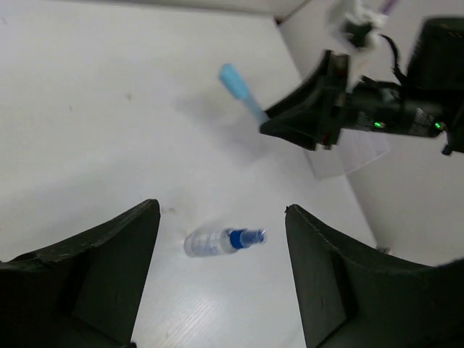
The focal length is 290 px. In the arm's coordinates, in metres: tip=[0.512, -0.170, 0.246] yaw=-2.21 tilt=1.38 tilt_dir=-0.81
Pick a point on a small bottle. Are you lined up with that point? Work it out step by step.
Small bottle: pixel (204, 242)
Where the gripper would land if lowered vertically: (88, 257)
Gap right in the picture ≈ 0.121 m
Gap up in the picture ≈ 0.027 m
Picture right, in the arm's axes = (cos(yaw), sin(yaw)) = (cos(-2.21), sin(-2.21)) = (-0.597, -0.803)
Picture up, in the arm's axes = (-sin(yaw), cos(yaw)) = (0.803, -0.597)
Move = gap right × picture right + gap up × picture up = 0.121 × (-0.597, -0.803) + 0.027 × (0.803, -0.597) = (-0.051, -0.113) m
Target = tip + move = (0.512, -0.170) + (-0.051, -0.113) = (0.461, -0.283) m
Length of the move = √((-0.051)² + (-0.113)²) = 0.124 m
Lined up (within 0.02 m)? 0.124 ≥ 0.02, so no
